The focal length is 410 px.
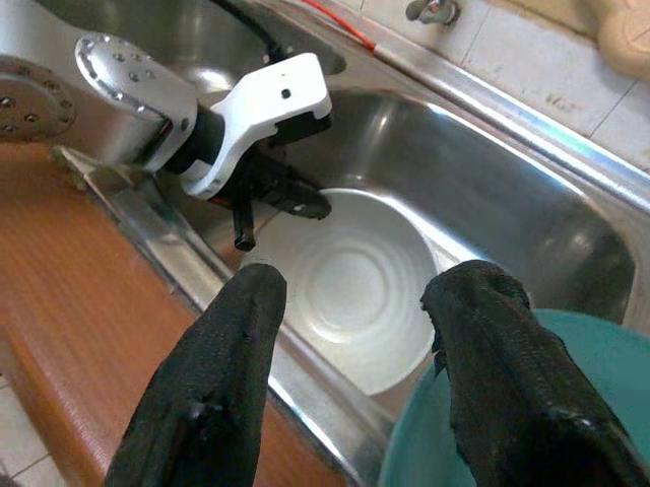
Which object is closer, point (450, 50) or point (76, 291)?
point (76, 291)

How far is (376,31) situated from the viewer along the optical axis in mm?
585

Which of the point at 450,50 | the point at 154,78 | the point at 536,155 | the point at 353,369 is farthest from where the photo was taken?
the point at 450,50

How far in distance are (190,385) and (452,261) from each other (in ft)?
1.54

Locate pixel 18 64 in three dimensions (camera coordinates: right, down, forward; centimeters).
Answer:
(-12.8, -7.4, 17.1)

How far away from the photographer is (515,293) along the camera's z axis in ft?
0.29

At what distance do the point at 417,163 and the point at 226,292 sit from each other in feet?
1.50

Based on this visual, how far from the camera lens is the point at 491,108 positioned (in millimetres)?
497

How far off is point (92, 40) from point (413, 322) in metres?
0.28

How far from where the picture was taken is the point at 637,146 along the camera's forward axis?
0.45 meters

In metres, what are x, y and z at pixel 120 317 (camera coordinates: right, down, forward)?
(-0.094, 0.035, 0.188)

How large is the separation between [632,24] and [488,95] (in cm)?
14.9

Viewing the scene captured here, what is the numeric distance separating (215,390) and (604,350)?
0.657 feet

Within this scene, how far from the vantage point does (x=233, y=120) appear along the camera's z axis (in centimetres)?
24.0

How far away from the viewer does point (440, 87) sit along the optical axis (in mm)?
522

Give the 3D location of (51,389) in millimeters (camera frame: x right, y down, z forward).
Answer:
(-107, 58, 159)

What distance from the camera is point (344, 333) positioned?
0.34 metres

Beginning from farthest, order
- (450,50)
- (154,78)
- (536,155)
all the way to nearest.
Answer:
(450,50) > (536,155) > (154,78)

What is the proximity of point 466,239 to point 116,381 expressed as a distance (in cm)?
42.9

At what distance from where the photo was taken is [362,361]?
12.52 inches

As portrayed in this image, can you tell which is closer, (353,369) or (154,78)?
(154,78)

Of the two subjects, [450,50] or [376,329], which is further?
[450,50]

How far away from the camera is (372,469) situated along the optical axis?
0.537 ft
